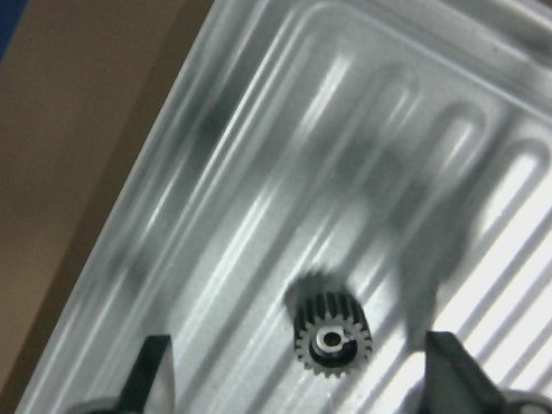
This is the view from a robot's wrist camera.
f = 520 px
The estimated width of the small black toothed bearing gear is 0.8in.
In camera coordinates, the small black toothed bearing gear has a depth of 5.9in.
